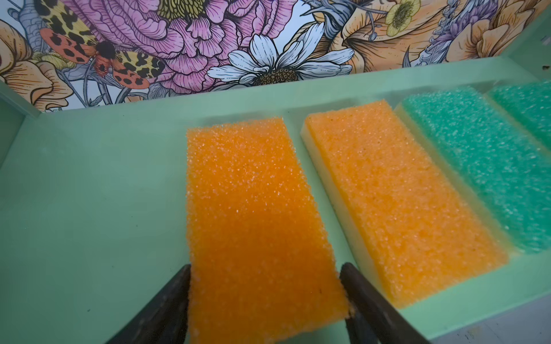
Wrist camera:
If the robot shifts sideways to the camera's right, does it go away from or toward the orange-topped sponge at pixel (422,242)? toward
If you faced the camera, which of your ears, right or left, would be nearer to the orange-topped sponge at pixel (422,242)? left
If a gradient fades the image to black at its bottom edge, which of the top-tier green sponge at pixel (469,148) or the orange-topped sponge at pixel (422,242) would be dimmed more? the orange-topped sponge
